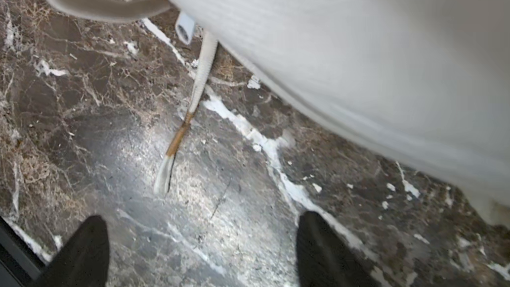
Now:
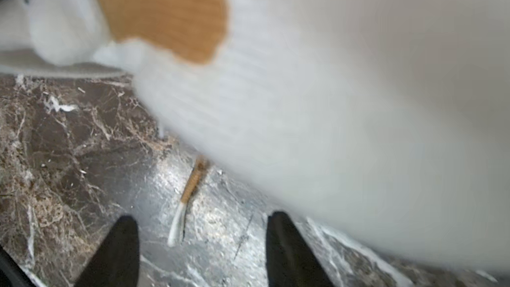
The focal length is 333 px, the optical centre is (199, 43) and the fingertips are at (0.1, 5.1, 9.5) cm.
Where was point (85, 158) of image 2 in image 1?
[74, 121]
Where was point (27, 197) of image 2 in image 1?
[13, 155]
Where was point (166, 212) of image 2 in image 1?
[151, 174]
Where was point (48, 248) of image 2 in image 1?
[33, 203]
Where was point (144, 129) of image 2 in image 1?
[134, 98]
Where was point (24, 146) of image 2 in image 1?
[11, 106]
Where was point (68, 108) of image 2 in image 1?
[59, 73]
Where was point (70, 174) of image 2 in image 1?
[58, 136]
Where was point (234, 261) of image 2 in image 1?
[211, 220]
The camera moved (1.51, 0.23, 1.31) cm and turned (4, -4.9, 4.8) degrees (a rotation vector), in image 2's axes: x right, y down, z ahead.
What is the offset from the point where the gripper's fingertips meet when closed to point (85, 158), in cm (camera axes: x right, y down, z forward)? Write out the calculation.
Same point in image 1: (74, 121)
Lens distortion: small
Without the rotation = (74, 121) rotated by (-4, 4.9, -4.8) degrees = (111, 152)
Shift in x = 111 − 85 = 26 px
Pixels from centre = 111 − 199 = -88 px
Depth = (focal length × move right − pixels from centre × move ahead) ÷ shift = (333 × 1.51 − (-88) × 1.31) ÷ 26 = (502.83 − (-115.28)) ÷ 26 = 618.11 ÷ 26 = 23.8 cm
Right of the camera ≈ -8.2 cm
Down from the camera ≈ 7.7 cm
From the fingertips = (right, down, depth) − fingertips = (-8.2, 7.7, 23.8) − (0.1, 5.1, 9.5) = (-8.3, 2.6, 14.3) cm
If I closed now, would that point be between the fingertips? no
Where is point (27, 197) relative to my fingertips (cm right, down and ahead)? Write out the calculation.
Same point in image 1: (13, 155)
Lens distortion: small
Without the rotation = (13, 155) rotated by (-4, 4.9, -4.8) degrees = (55, 190)
Shift in x = 55 − 27 = 28 px
Pixels from centre = 55 − 199 = -144 px
Depth = (focal length × move right − pixels from centre × move ahead) ÷ shift = (333 × 1.51 − (-144) × 1.31) ÷ 28 = (502.83 − (-188.64)) ÷ 28 = 691.47 ÷ 28 = 24.7 cm
Right of the camera ≈ -12.8 cm
Down from the camera ≈ 10.7 cm
From the fingertips = (right, down, depth) − fingertips = (-12.8, 10.7, 24.7) − (0.1, 5.1, 9.5) = (-12.9, 5.6, 15.2) cm
If I closed now, would that point be between the fingertips? no
